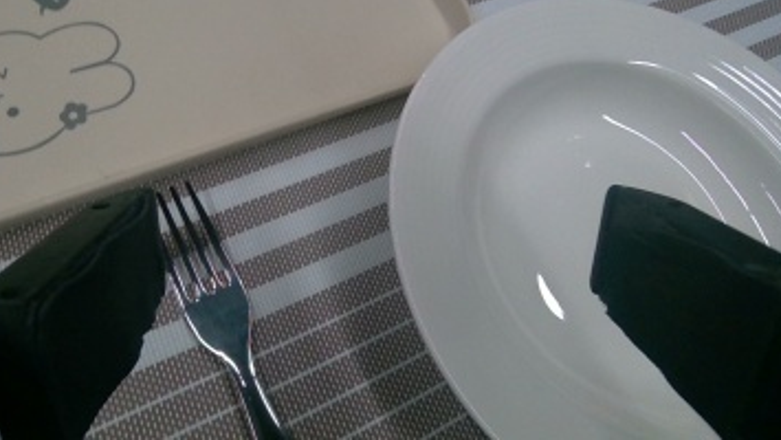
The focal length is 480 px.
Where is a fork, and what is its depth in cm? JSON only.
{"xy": [212, 293], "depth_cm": 18.0}
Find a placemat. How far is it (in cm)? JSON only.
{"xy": [295, 192], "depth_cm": 20.3}
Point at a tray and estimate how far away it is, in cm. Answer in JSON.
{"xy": [104, 45], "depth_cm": 21.5}
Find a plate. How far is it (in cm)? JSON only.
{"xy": [588, 93], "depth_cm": 21.9}
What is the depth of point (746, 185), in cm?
20.9
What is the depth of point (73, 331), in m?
0.065
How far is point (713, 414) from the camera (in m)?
0.070
